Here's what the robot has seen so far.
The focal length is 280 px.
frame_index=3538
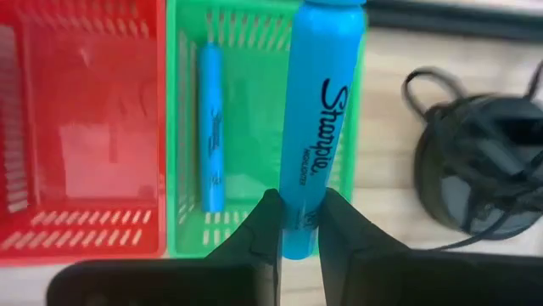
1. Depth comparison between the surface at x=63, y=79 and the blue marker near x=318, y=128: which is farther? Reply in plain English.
Probably the surface at x=63, y=79.
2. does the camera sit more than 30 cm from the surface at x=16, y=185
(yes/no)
No
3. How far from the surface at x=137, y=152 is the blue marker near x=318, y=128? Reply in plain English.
Roughly 16.9 cm.
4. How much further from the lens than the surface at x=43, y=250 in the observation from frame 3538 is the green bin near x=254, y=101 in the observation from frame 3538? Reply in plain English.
Around 5.8 cm, I think.
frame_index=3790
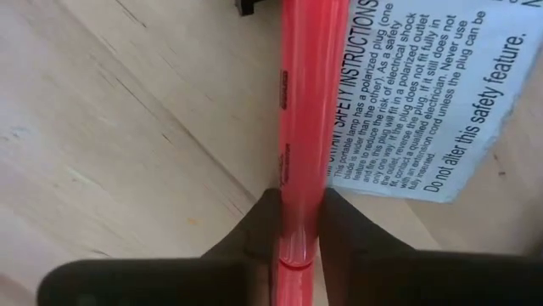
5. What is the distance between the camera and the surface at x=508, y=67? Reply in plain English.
The camera is 8.1 cm from the surface at x=508, y=67.
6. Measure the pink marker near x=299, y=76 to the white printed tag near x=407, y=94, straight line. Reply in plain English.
My estimate is 3.7 cm.
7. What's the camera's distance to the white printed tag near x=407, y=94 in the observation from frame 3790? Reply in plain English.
Roughly 8.5 cm.
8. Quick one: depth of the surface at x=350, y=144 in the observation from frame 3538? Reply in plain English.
Around 17.4 cm.
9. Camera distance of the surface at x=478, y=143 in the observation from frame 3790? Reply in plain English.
9.1 cm.
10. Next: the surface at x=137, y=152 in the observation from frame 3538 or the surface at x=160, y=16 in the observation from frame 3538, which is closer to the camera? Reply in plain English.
The surface at x=160, y=16 in the observation from frame 3538 is closer to the camera.
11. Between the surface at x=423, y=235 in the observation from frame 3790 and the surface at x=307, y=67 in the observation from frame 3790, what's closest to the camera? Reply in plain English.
The surface at x=307, y=67 in the observation from frame 3790, it seems.
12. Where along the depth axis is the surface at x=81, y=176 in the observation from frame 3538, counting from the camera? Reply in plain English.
19.8 cm.
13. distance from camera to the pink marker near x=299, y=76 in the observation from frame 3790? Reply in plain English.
It's about 7.5 cm away.
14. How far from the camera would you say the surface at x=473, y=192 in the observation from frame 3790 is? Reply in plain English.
10.2 cm.
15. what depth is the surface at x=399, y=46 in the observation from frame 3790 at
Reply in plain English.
Looks like 7.9 cm.
